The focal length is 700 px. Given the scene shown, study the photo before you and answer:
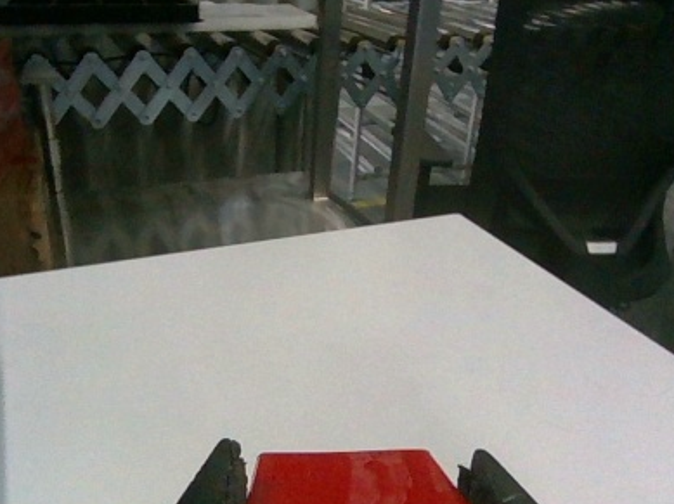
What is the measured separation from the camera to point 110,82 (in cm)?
156.8

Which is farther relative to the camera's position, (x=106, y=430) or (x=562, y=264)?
(x=562, y=264)

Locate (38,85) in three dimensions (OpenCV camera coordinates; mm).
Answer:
(-634, -353, 1469)

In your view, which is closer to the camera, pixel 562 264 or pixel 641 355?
pixel 641 355

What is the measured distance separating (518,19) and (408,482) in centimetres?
111.2

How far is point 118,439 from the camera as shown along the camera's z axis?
475 millimetres

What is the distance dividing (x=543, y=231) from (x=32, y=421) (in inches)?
40.72

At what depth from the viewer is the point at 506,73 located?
116.6 centimetres

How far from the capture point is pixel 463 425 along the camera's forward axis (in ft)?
1.722

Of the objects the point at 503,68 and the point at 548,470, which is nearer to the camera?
the point at 548,470

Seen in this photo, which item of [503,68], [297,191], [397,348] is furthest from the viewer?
[297,191]

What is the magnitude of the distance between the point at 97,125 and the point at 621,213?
44.18 inches

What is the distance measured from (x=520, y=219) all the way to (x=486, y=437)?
86.3 centimetres

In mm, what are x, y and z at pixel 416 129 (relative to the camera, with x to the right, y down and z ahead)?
(130, -203, 1201)

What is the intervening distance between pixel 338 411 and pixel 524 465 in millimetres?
139

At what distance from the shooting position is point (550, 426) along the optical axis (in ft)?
1.740

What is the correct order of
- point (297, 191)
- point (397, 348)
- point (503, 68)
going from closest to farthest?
1. point (397, 348)
2. point (503, 68)
3. point (297, 191)

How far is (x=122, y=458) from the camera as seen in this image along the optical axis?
45.8 centimetres

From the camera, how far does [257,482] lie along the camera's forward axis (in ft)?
0.308

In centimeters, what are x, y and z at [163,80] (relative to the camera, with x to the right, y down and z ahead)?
(-40.1, -39.2, 161.7)

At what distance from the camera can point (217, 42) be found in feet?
5.603

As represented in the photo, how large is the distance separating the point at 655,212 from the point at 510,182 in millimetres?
320

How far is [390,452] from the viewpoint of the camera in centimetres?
10.6
